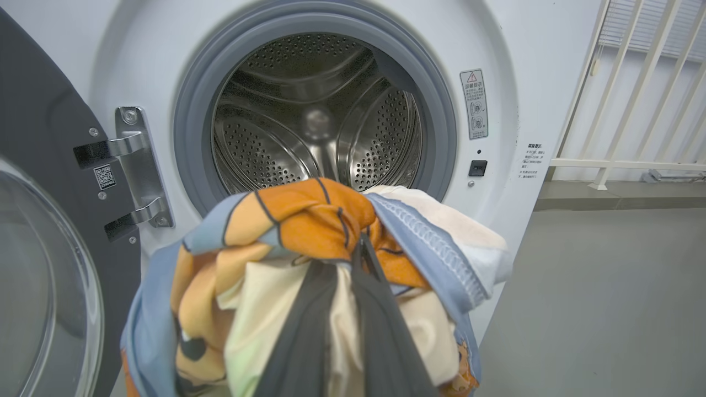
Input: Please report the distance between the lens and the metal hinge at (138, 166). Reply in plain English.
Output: Depth: 10.6 inches.
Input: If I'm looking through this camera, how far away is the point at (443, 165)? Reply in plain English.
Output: I'd say 13.2 inches.
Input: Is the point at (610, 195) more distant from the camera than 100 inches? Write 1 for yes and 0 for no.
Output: 0
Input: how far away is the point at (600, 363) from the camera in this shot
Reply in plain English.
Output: About 22.7 inches.
